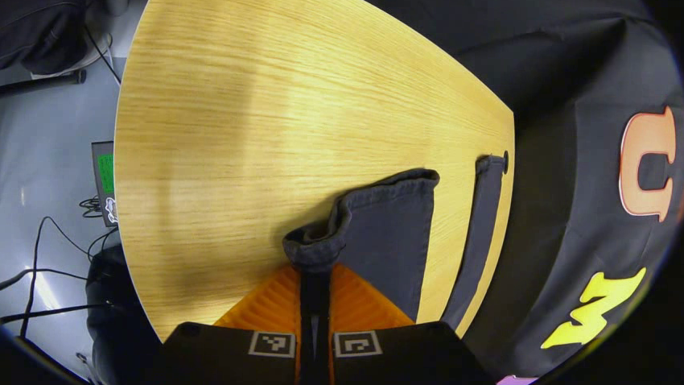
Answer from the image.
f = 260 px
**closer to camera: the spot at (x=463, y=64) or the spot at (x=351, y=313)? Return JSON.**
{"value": "spot at (x=351, y=313)"}

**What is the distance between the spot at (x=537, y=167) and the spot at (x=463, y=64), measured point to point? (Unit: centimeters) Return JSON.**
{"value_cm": 40.1}

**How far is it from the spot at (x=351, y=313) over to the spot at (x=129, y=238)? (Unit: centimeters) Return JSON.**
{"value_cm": 10.2}

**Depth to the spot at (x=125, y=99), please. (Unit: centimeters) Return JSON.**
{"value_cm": 7.0}

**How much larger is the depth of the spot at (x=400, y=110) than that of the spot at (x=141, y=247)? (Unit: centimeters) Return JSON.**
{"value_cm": 10.7}

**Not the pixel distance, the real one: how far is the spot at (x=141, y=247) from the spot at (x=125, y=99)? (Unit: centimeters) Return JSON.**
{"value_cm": 7.4}

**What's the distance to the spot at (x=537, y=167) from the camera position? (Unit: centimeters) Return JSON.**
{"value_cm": 54.1}

